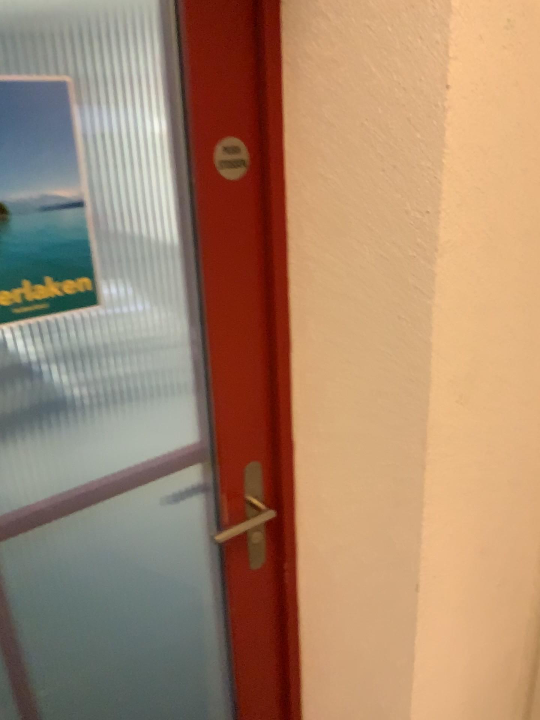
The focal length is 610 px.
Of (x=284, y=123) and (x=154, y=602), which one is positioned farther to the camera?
(x=154, y=602)

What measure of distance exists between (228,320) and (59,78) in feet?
1.36

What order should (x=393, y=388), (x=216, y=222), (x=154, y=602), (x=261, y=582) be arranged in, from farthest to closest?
1. (x=261, y=582)
2. (x=154, y=602)
3. (x=216, y=222)
4. (x=393, y=388)

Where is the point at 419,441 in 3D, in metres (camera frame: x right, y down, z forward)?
(0.20, 0.12, 0.82)

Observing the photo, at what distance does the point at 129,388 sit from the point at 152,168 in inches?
31.0

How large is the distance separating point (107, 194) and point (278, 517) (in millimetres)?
1262

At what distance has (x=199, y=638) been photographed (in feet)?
3.78

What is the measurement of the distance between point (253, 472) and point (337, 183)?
1.78 ft

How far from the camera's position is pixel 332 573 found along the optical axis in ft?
3.61

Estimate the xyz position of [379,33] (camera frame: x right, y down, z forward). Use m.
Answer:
(0.13, -0.38, 0.73)

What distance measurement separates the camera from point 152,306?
6.78 feet

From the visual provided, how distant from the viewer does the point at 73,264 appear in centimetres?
82

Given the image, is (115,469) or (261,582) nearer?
(261,582)

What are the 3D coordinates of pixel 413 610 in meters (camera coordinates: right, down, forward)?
(0.22, 0.40, 0.93)

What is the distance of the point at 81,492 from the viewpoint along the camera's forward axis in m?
0.97

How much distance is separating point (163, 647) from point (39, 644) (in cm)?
22

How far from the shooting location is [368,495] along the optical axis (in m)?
0.96

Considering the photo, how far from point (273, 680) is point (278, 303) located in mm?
817

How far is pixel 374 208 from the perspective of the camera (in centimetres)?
80

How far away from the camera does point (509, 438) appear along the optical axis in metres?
0.98

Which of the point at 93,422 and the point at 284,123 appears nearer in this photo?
the point at 284,123

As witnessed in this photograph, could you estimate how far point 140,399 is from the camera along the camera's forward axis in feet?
7.29

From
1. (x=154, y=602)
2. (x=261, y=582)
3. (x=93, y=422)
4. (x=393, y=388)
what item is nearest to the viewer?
(x=393, y=388)
